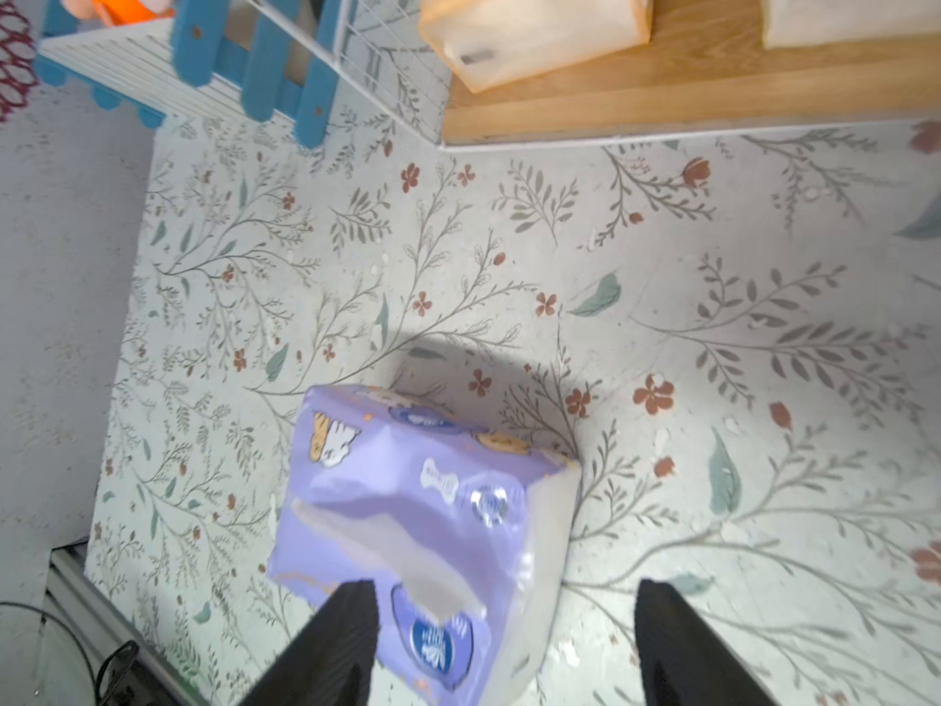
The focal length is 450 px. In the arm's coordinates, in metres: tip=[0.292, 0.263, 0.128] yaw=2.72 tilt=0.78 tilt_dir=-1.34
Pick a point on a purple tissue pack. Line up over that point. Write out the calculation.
Purple tissue pack: at (425, 505)
Spot straight below the gripper: (652, 510)
Gap right in the image ≈ -0.080 m
Gap up in the image ≈ 0.002 m
Image right, in the arm's axes = (cos(yaw), sin(yaw)) = (cos(2.72), sin(2.72)) = (-0.912, 0.409)
Image up, in the arm's axes = (-sin(yaw), cos(yaw)) = (-0.409, -0.912)
Move = gap right × image right + gap up × image up = -0.080 × (-0.912, 0.409) + 0.002 × (-0.409, -0.912) = (0.072, -0.035) m
Target = tip + move = (0.292, 0.263) + (0.072, -0.035) = (0.364, 0.228) m
Length of the move = √(0.072² + (-0.035)²) = 0.080 m
Lined up already (within 0.02 m)? 0.080 ≥ 0.02, so no
